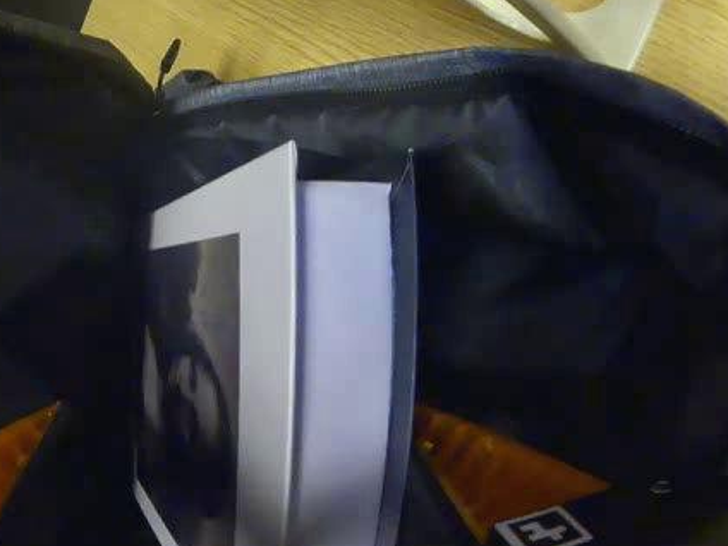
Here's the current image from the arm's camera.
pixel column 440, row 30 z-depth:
206 mm.
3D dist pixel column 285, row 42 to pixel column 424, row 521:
258 mm.
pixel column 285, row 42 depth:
264 mm.
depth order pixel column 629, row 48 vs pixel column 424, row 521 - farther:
Pixel column 629, row 48.
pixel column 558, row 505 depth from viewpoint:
95 mm.
